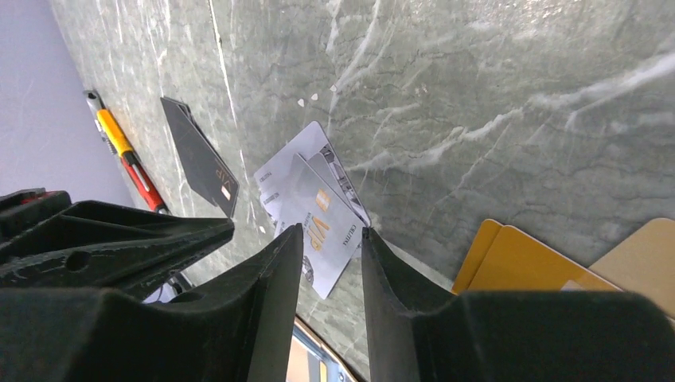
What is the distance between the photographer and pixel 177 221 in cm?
19.1

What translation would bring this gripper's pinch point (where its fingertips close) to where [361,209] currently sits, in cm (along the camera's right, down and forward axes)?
(1.4, -0.9, 0.7)

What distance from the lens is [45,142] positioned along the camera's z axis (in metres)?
0.572

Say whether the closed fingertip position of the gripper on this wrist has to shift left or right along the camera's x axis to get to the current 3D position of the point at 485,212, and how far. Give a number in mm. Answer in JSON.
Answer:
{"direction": "right", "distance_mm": 51}

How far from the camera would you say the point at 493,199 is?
107 millimetres

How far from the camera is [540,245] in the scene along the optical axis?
9.9 centimetres

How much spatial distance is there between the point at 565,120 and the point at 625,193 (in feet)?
0.072

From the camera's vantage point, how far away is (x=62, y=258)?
129 mm

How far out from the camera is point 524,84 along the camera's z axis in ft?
0.286

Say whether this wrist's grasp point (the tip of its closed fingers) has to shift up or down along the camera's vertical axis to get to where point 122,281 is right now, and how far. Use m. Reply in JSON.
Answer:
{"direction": "down", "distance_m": 0.022}

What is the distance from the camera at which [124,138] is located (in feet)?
1.549

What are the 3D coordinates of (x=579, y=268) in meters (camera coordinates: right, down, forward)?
(0.065, 0.022, 0.094)

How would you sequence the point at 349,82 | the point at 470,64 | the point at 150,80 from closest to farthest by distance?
the point at 470,64 → the point at 349,82 → the point at 150,80

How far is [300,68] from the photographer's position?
0.148 metres

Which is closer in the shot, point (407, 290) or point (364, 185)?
point (407, 290)

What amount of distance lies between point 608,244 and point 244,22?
0.167 meters

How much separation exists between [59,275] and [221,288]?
94 mm

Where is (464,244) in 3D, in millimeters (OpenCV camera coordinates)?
(43, 20, 122)

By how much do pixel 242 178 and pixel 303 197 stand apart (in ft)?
0.232

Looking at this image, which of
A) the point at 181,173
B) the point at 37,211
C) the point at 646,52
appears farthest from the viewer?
the point at 181,173

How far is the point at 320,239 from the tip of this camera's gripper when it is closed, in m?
0.047

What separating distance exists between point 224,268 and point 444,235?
30.5 cm

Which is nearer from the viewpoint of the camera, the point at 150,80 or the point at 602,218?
the point at 602,218

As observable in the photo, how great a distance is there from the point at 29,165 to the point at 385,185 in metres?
0.691

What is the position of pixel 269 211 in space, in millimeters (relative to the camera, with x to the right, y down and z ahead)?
(-49, 14, 228)

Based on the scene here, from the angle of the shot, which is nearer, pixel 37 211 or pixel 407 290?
pixel 407 290

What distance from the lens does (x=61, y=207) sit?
174 millimetres
